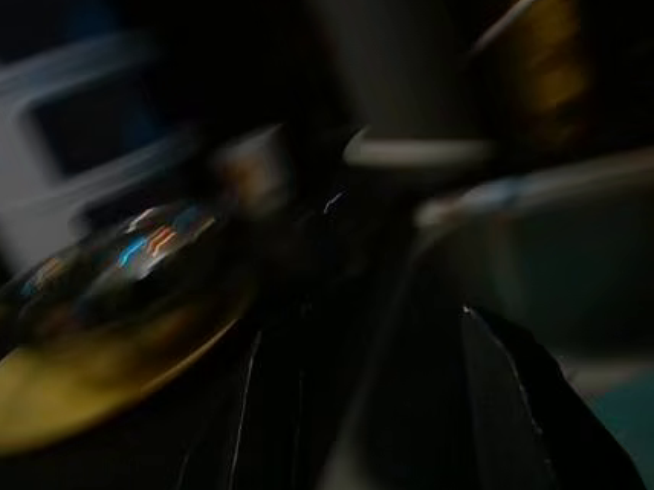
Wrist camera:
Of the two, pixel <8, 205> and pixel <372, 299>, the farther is pixel <8, 205>.
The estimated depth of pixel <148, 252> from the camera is 38 centimetres.
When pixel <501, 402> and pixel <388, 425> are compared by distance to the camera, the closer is pixel <501, 402>.
